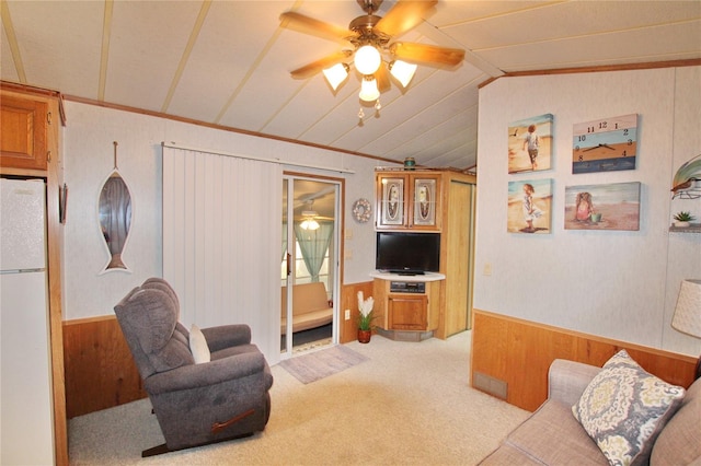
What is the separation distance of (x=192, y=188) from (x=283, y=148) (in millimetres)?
1084

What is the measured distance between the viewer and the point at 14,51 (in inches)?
76.4

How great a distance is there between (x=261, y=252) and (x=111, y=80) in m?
1.89

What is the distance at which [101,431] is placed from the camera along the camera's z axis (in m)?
2.42

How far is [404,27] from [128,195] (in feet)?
8.32

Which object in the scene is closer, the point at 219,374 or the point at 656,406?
the point at 656,406

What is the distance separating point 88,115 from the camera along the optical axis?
102 inches

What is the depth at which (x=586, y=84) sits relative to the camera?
2385 mm

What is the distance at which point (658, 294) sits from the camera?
83.3 inches

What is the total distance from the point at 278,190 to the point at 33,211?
2059mm

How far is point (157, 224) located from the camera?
292 centimetres

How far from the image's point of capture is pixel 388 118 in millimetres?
3445

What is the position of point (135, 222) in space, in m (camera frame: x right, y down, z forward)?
(-1.84, -0.09, 2.82)

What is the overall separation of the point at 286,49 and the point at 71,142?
1.84m

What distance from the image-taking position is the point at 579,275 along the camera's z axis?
2443 mm

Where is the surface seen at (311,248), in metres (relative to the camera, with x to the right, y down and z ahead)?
(-0.48, 0.20, 4.11)

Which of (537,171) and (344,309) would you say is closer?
(537,171)

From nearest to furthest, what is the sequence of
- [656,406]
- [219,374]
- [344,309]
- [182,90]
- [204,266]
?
1. [656,406]
2. [219,374]
3. [182,90]
4. [204,266]
5. [344,309]

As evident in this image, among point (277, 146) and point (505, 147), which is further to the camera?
point (277, 146)

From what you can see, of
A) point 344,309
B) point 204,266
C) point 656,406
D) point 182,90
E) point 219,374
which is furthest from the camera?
point 344,309

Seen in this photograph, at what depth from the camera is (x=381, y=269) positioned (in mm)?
4688

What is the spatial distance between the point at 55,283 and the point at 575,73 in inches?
145

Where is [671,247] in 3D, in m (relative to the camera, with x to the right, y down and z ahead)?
(2.01, 0.09, 2.06)
